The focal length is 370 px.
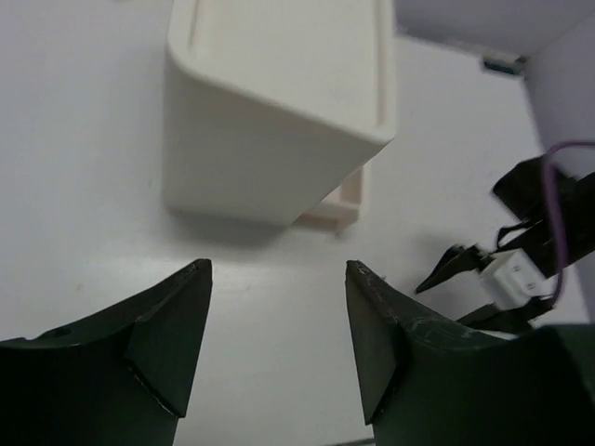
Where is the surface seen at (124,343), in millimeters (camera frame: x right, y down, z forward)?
(-34, 24, 74)

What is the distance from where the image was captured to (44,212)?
0.430m

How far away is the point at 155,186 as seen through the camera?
0.482m

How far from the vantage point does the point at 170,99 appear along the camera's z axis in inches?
10.78

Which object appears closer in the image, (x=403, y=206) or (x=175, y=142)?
(x=175, y=142)

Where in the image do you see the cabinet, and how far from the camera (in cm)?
(279, 102), 26.1 cm

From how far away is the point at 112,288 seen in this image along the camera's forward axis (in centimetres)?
43.2

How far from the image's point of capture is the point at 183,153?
33.9cm

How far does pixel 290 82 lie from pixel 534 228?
325 mm

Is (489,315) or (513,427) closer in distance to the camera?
(513,427)

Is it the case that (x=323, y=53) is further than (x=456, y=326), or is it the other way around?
(x=323, y=53)

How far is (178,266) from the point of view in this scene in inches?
18.24

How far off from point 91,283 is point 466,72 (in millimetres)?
790

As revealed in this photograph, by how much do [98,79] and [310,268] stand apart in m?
0.394

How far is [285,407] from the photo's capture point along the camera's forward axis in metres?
0.458

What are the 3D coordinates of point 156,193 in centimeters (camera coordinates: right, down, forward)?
(-17.6, -4.3, 47.9)

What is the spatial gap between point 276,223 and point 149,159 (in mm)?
193

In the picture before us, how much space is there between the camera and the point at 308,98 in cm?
29.8
